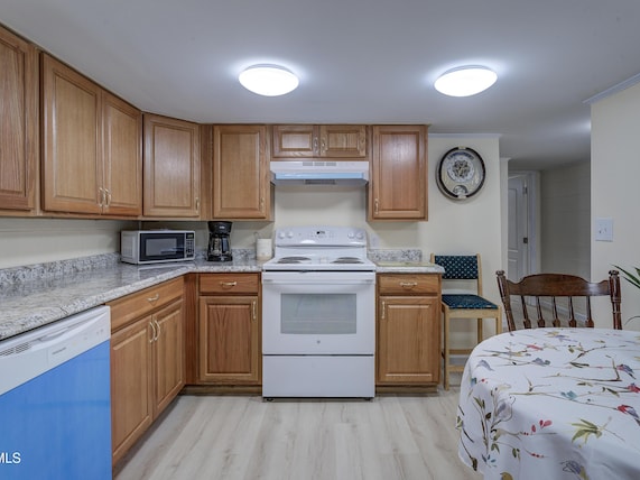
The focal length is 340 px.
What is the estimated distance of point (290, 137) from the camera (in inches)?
107

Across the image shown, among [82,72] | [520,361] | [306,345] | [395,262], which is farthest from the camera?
[395,262]

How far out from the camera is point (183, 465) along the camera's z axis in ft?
5.72

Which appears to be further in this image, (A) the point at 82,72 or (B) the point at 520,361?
(A) the point at 82,72

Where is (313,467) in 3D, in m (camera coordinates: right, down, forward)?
(-0.03, 1.16, 1.74)

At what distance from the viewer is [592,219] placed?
228cm

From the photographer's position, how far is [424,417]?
7.21 ft

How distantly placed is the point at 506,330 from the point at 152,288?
11.8 ft

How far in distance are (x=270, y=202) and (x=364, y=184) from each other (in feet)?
2.65

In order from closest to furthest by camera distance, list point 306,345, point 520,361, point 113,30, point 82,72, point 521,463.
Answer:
1. point 521,463
2. point 520,361
3. point 113,30
4. point 82,72
5. point 306,345

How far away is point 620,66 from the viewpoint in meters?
1.79

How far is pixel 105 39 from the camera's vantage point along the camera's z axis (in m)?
1.53

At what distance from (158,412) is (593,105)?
11.0 ft

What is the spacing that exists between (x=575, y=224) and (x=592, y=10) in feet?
12.5

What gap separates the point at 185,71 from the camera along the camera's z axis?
183 centimetres

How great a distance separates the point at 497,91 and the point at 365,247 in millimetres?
1465

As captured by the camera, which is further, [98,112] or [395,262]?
[395,262]

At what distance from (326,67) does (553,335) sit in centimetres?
159

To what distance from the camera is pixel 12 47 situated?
1451 millimetres

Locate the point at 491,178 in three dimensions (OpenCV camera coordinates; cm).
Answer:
(155, -55, 308)

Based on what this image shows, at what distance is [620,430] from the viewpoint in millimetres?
641

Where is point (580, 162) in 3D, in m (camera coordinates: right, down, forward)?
(3.24, -0.97, 4.24)
